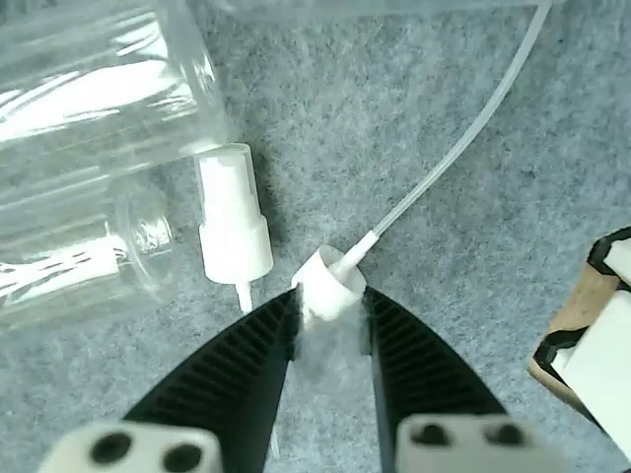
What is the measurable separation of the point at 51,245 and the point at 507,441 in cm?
15.2

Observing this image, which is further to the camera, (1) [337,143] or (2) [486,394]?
(1) [337,143]

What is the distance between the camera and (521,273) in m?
0.18

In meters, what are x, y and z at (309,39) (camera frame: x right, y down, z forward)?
(-0.002, -0.060, 0.138)

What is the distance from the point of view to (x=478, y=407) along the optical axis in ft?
0.28

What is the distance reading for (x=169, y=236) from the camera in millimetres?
160

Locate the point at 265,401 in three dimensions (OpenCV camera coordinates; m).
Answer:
(-0.012, 0.039, 0.105)

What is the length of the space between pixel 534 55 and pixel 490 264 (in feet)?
0.26

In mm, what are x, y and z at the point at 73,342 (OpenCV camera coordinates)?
(-95, 42, 174)

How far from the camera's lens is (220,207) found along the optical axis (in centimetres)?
14.4

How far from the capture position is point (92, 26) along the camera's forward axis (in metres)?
0.13

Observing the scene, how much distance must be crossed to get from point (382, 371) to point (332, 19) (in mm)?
104

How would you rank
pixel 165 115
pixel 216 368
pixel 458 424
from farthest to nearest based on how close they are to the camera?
pixel 165 115 > pixel 216 368 > pixel 458 424

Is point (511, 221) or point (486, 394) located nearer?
point (486, 394)

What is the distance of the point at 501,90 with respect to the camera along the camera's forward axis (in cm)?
15.2

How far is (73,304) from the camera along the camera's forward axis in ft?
0.55

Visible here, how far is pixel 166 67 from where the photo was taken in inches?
5.37

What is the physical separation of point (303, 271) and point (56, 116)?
95 mm

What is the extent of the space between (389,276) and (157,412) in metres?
0.11

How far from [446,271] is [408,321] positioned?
0.222ft

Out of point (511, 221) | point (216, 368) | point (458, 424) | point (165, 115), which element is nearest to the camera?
point (458, 424)

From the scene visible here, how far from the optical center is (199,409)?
0.286ft
